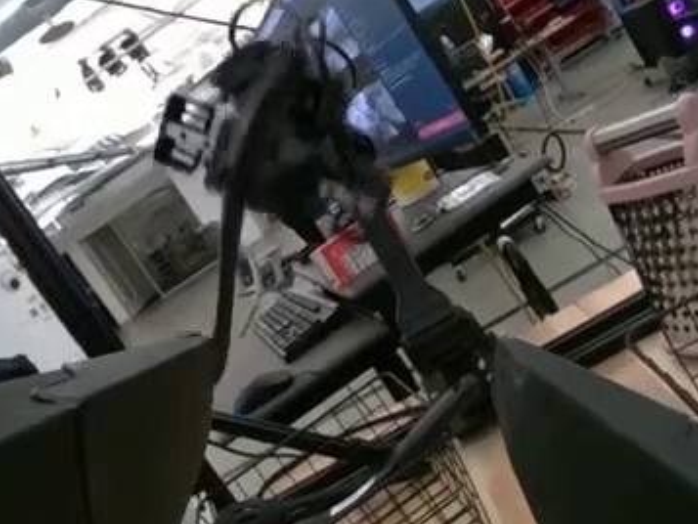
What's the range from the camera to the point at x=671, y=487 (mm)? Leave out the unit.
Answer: 66
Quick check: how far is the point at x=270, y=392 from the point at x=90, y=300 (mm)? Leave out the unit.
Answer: 430
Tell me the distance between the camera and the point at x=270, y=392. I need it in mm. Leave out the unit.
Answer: 1108
